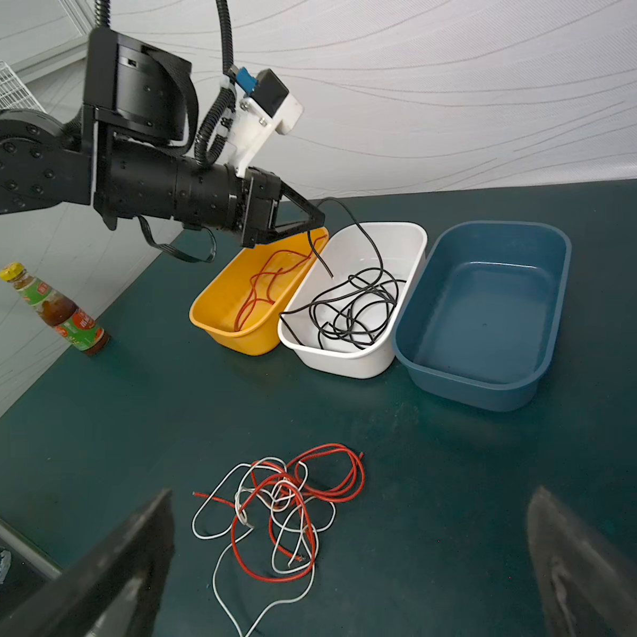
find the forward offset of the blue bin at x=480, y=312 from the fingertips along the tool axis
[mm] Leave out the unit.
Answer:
356
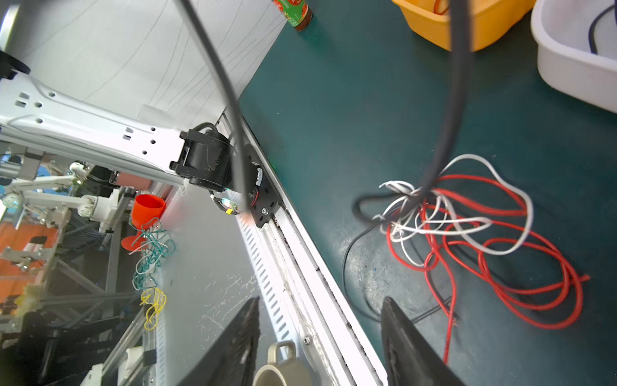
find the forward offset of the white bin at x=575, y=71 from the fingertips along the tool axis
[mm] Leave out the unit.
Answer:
121
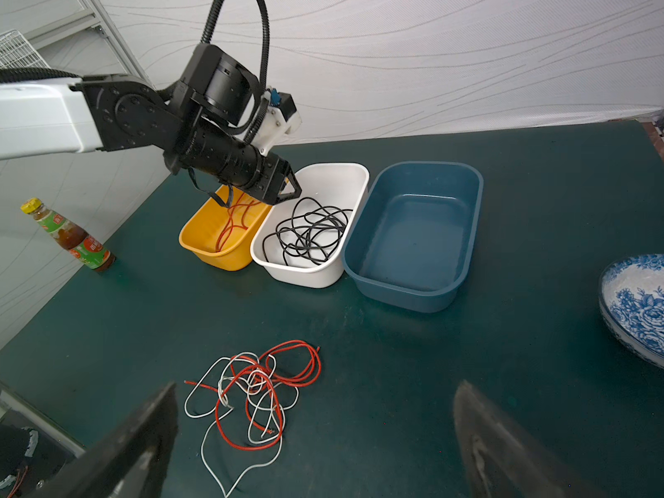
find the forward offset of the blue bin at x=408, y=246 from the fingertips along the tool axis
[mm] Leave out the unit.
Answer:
339
